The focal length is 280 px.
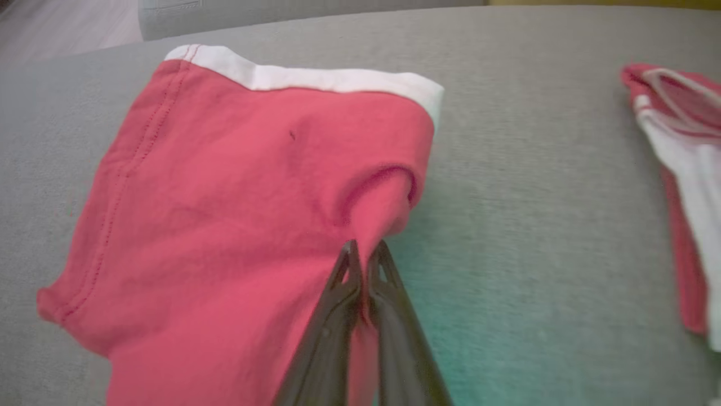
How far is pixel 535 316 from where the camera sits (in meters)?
0.128

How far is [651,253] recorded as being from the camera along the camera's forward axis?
0.436 feet

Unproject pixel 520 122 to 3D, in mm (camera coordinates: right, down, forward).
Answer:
(100, -64, 172)

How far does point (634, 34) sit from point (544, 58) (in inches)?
3.34

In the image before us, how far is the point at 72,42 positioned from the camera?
1117mm

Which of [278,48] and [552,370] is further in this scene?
[278,48]

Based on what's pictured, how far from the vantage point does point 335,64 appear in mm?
219

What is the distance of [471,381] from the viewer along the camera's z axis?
4.82 inches

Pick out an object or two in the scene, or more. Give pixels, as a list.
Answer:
- garment (225, 198)

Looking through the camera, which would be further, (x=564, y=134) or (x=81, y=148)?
(x=81, y=148)

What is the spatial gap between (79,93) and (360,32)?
0.283 metres

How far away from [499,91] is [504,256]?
0.118 m

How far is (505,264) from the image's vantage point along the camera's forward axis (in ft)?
0.454

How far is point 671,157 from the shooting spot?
0.135 meters

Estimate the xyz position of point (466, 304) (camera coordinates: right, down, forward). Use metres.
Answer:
(0.051, 0.038, 0.134)

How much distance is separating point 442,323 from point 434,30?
0.232m

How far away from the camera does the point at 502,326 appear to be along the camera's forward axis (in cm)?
12.9

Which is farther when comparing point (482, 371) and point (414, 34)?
point (414, 34)
